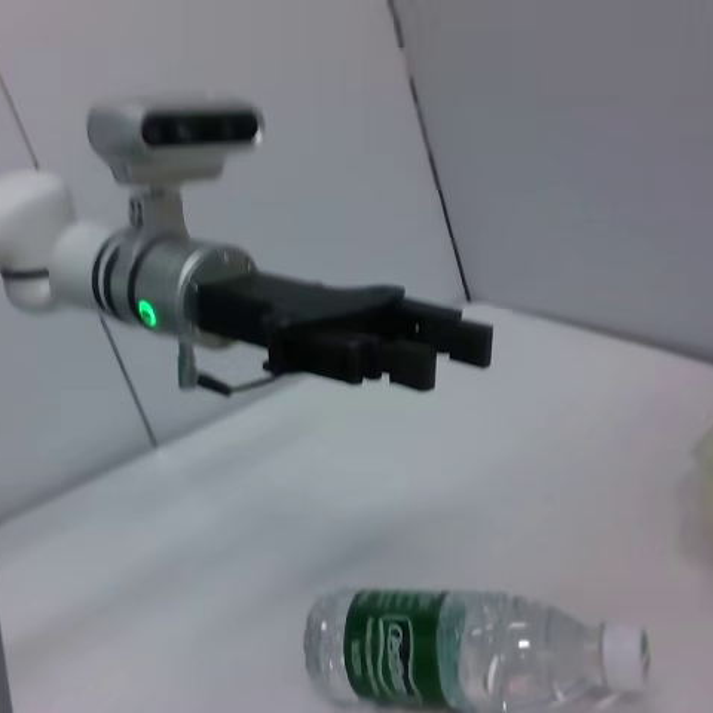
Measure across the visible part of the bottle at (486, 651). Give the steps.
Physical span ≈ 17.6 cm
Edge pixels: (303, 648), (648, 655)
Span in pixels = √((648 - 303)² + (655 - 648)²) = 345 px
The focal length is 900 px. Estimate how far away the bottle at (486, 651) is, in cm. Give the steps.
Depth = focal length × physical span / span in pixels = 900 × 17.6 / 345 = 45.9 cm
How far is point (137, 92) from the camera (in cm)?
87.0
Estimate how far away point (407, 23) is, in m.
0.928
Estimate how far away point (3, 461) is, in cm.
90.8
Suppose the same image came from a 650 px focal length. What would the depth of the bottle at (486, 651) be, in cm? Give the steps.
Depth = focal length × physical span / span in pixels = 650 × 17.6 / 345 = 33.2 cm
